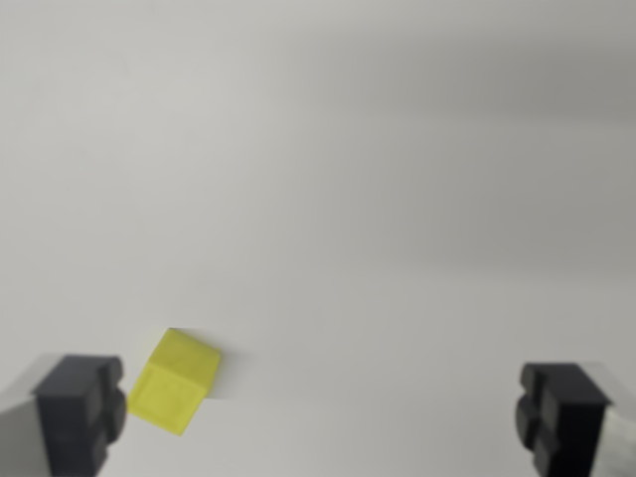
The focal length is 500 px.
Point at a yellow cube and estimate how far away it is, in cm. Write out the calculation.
Pixel: (174, 383)
Edges: (144, 365), (207, 397)
Apparent size = sqrt((207 - 144)^2 + (397 - 365)^2) = 71 px
Real size: about 5.7 cm
Depth = focal length * real size / apparent size = 500 * 5.7 / 71 = 40.1 cm
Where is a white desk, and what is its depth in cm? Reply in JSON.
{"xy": [378, 199], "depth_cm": 41.5}
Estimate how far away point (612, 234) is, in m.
0.423
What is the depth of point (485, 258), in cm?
43.2
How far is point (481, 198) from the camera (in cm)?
41.4
